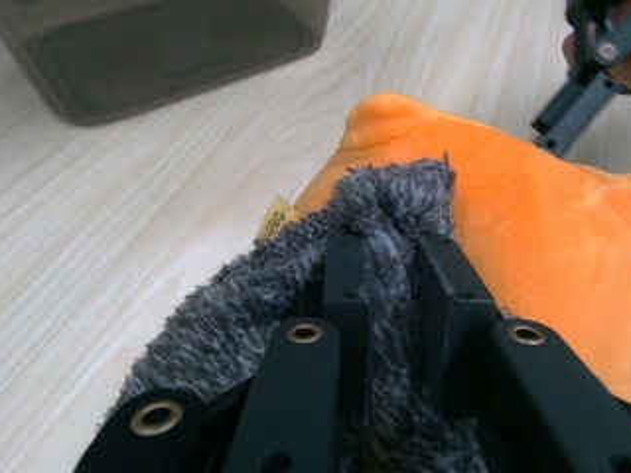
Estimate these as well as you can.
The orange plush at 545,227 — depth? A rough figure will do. The depth is 4 in.
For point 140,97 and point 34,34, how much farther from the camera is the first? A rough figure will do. Estimated 2 in.
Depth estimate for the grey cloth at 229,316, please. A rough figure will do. Approximately 4 in.
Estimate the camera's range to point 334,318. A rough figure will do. It's about 3 in away.
